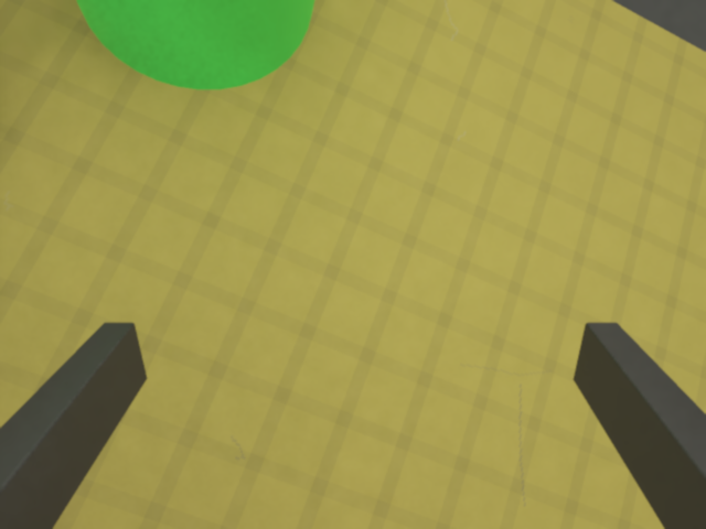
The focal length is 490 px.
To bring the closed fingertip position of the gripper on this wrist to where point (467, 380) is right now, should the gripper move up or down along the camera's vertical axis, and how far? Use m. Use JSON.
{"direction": "down", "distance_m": 0.023}

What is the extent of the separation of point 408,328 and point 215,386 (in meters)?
0.069

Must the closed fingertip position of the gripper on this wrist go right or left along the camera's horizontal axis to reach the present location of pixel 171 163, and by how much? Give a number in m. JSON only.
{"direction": "left", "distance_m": 0.064}

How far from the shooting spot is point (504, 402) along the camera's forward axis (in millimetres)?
182

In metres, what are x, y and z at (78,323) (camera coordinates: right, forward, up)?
(-0.087, 0.156, -0.019)

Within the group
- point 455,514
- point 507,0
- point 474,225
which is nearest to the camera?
point 455,514

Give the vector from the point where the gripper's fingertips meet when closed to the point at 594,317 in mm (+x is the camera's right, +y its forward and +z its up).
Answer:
(95, 89, -2)

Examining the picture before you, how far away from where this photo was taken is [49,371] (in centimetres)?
15.1

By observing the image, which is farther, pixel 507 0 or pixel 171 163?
pixel 507 0

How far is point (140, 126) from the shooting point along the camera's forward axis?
0.171 m

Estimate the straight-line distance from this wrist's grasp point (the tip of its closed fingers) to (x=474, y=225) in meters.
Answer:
0.103

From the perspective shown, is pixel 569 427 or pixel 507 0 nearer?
pixel 569 427

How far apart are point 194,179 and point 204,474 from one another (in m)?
0.098

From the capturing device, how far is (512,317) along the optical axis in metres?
0.188

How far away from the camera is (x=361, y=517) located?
0.163 m

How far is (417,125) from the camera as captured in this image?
0.195m

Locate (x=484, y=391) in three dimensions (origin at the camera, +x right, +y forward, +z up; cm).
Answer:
(4.8, 18.1, -4.7)

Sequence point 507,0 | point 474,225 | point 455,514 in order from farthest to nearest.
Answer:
point 507,0, point 474,225, point 455,514

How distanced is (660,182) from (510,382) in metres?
0.115

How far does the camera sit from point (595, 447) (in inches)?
7.33

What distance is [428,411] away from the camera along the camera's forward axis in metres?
0.175

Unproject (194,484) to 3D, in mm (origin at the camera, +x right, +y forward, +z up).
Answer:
(-50, 154, -69)

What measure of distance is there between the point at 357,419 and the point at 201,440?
0.052 m

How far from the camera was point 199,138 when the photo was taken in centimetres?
17.5

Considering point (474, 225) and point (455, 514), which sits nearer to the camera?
point (455, 514)

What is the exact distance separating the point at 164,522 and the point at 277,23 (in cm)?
16.0

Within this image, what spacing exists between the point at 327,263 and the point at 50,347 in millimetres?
92
